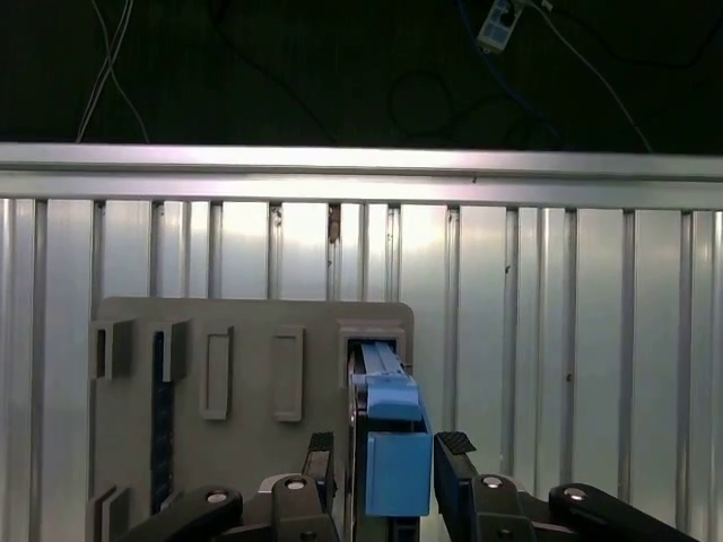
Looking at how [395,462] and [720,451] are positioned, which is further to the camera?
[720,451]

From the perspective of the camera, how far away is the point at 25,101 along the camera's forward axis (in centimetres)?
112.7

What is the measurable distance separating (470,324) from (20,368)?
0.305m

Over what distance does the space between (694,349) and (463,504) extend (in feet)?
0.895

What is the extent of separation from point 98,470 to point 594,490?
0.305 meters

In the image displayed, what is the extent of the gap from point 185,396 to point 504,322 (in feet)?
0.710

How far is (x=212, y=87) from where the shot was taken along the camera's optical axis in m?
1.118

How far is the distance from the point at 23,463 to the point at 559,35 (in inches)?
51.68

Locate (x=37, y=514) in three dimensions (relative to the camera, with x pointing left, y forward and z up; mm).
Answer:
(217, 300, -161)

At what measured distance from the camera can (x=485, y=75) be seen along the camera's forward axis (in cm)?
111.0

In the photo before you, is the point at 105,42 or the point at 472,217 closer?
the point at 472,217

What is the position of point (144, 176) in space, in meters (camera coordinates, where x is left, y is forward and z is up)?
(0.145, 0.302, 0.067)

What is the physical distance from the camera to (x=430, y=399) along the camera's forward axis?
11.80 inches

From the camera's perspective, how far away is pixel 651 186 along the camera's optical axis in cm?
29.9

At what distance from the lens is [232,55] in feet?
3.666

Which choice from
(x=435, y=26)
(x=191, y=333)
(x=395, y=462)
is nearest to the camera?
(x=395, y=462)

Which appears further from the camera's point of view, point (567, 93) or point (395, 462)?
point (567, 93)

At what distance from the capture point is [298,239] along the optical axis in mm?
300

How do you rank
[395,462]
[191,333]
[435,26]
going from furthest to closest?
1. [435,26]
2. [191,333]
3. [395,462]

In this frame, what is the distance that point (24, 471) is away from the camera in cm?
29.9

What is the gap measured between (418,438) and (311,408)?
0.526ft

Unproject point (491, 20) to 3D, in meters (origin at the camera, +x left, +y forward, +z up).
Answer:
(-0.332, 1.108, 0.637)

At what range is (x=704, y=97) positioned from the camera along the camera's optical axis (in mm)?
1111
